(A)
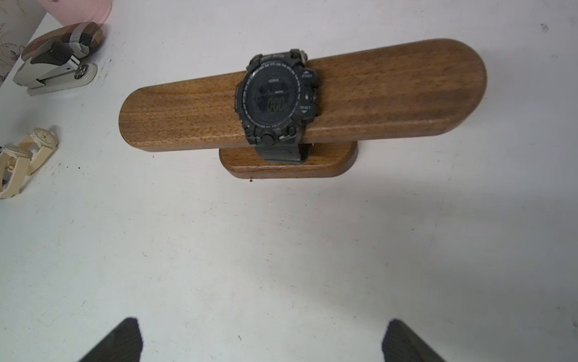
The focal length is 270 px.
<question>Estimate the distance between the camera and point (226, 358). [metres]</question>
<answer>Roughly 0.210 m.</answer>
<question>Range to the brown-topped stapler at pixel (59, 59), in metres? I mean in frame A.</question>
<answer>Roughly 0.354 m.</answer>
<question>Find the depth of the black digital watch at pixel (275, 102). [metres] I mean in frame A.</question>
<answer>Roughly 0.169 m.</answer>
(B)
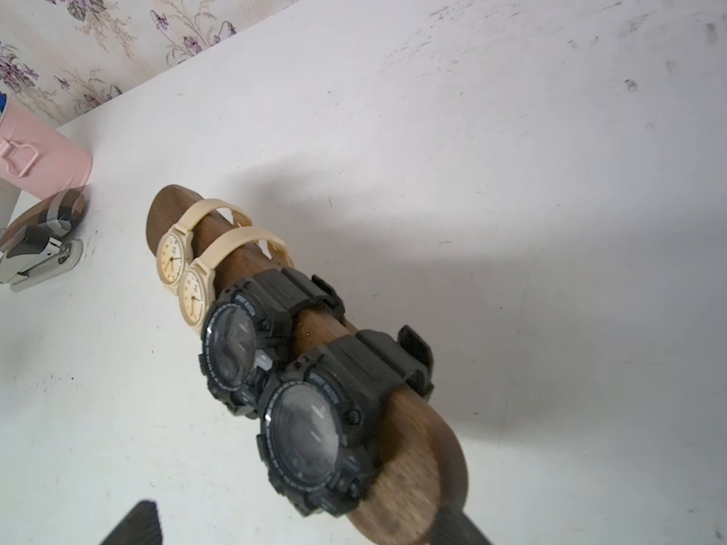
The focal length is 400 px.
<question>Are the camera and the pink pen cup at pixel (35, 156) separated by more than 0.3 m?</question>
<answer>Yep.</answer>
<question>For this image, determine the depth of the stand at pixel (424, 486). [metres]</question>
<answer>Roughly 0.138 m.</answer>
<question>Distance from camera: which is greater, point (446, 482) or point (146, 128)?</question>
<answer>Point (146, 128).</answer>
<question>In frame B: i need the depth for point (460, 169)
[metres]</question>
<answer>Roughly 0.284 m.</answer>
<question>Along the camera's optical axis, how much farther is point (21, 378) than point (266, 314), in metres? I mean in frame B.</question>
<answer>Roughly 0.231 m.</answer>
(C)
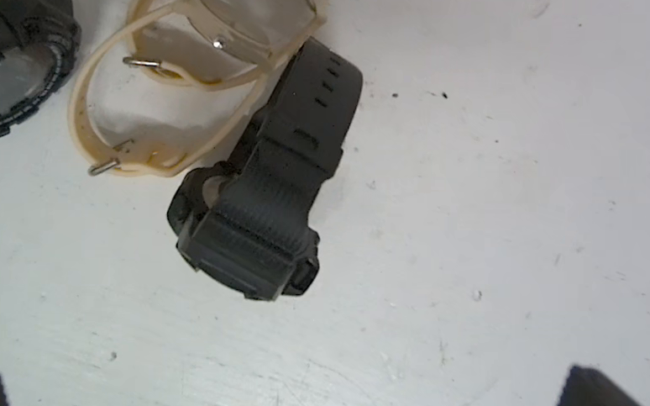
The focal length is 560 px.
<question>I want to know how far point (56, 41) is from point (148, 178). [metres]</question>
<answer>Roughly 0.062 m.</answer>
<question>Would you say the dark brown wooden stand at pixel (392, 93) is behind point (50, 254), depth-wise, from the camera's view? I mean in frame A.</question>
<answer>Nope.</answer>
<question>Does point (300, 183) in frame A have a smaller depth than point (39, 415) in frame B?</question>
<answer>Yep.</answer>
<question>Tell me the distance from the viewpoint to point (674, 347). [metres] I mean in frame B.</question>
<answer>Roughly 0.207 m.</answer>
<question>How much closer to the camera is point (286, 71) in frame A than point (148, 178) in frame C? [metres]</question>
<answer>0.056 m.</answer>
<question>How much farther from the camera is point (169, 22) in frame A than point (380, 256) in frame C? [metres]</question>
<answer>0.155 m.</answer>
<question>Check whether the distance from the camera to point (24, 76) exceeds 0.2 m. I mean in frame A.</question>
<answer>Yep.</answer>
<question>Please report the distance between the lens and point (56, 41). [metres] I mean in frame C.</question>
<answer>Roughly 0.179 m.</answer>
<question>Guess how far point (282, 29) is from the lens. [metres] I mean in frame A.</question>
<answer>Roughly 0.326 m.</answer>
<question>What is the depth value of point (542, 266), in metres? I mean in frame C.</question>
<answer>Roughly 0.247 m.</answer>
